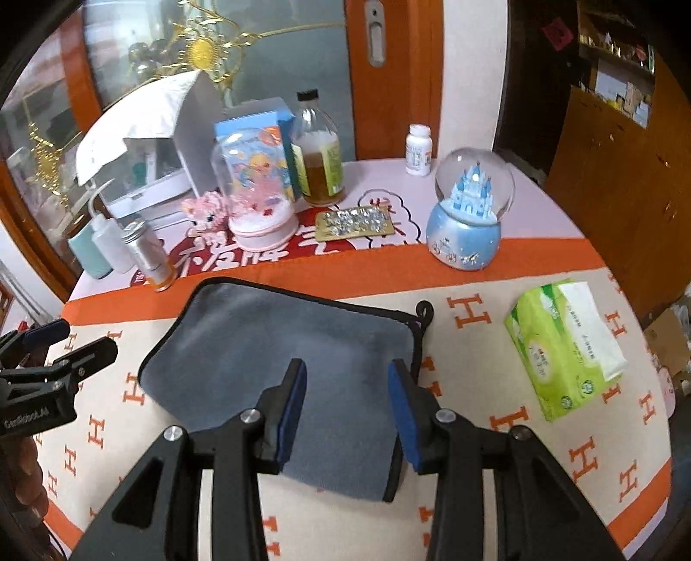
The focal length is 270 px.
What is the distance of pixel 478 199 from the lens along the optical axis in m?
0.268

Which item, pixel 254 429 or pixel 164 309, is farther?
pixel 164 309

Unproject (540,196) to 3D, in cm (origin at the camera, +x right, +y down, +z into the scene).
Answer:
(43.0, -22.1, 44.2)

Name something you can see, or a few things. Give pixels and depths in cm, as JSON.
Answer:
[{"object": "green tissue pack", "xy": [566, 353], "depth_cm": 18.1}]

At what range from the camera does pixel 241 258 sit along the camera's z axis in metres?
0.376

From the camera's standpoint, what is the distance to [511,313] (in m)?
0.256

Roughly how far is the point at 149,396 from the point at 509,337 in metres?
0.423

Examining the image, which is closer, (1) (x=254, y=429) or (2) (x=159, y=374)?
(1) (x=254, y=429)

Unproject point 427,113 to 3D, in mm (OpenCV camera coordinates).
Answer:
(179, -403, 462)

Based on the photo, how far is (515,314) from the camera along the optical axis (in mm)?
248

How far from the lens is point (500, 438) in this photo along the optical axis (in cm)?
6.6

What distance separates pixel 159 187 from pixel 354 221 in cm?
37.5

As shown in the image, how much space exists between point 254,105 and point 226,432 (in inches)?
17.57

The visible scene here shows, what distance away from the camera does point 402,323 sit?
0.265 meters

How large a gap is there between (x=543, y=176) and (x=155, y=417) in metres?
3.157

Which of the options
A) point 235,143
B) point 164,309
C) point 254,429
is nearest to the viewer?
point 254,429

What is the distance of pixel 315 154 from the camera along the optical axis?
0.353 meters

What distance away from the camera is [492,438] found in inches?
2.63
